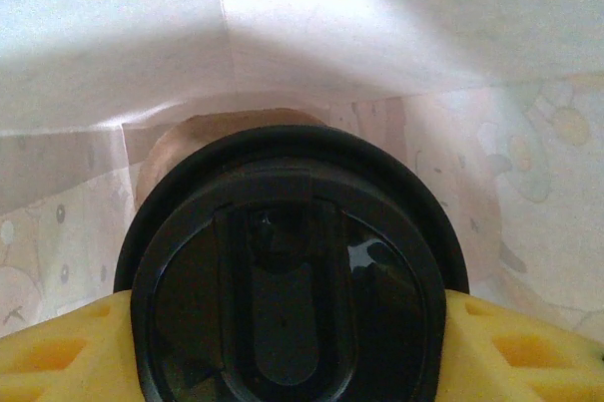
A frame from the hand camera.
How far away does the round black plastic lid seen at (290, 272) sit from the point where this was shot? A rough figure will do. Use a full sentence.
From where the picture was taken, the round black plastic lid seen at (290, 272) is about 8 cm away.
